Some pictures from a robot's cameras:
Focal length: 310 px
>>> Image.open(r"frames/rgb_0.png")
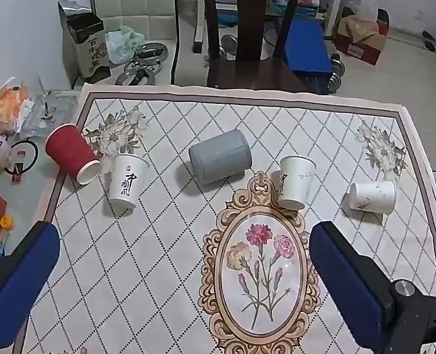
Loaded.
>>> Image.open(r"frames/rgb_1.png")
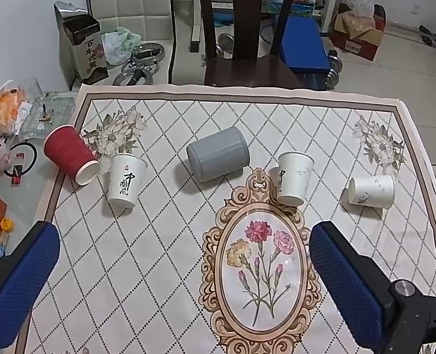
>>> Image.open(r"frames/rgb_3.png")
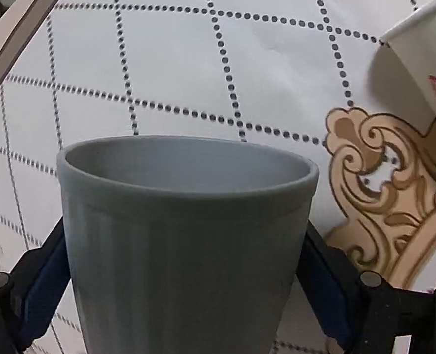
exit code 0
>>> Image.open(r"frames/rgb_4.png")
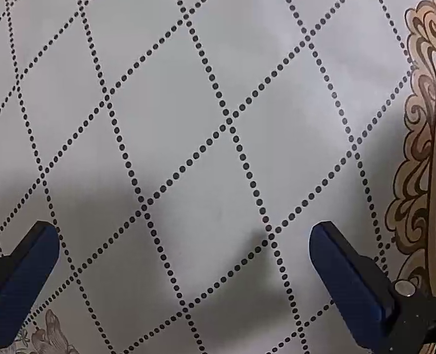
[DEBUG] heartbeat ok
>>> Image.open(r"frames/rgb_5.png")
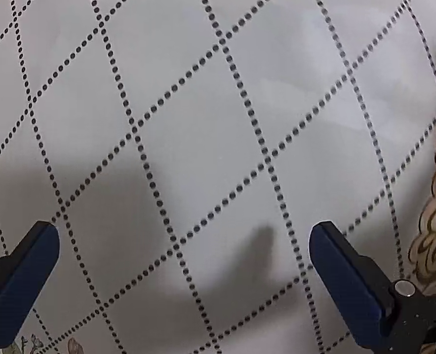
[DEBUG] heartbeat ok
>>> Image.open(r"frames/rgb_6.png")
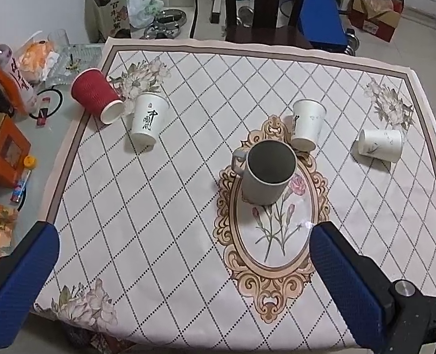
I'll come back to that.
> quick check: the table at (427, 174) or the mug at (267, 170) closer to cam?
mug
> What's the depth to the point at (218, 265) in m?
0.500
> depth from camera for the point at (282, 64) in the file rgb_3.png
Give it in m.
0.152
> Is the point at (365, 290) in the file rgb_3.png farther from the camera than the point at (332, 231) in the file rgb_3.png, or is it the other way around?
point at (332, 231) in the file rgb_3.png
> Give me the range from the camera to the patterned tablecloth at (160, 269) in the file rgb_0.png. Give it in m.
0.511
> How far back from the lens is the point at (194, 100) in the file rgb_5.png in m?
0.144
